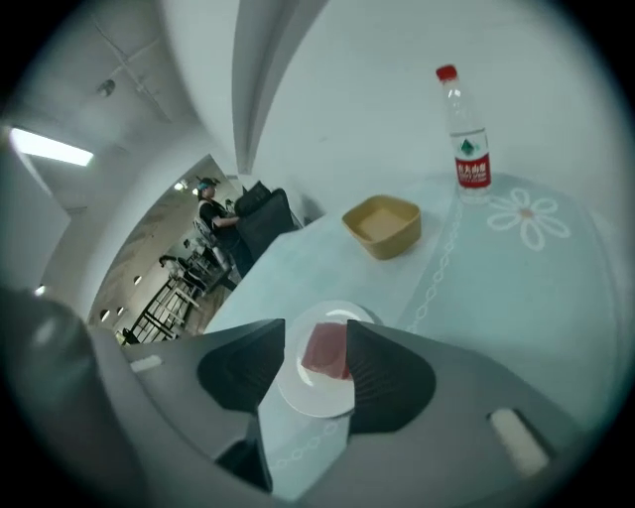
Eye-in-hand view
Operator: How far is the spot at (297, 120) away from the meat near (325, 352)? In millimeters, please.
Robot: 918 mm
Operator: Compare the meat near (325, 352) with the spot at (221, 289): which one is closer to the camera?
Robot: the meat near (325, 352)
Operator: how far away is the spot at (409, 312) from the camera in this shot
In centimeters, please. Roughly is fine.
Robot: 17 cm
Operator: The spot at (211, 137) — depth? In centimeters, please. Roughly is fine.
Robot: 181 cm
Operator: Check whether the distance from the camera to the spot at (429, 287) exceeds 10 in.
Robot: no
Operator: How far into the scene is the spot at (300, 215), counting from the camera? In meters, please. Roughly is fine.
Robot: 1.78 m
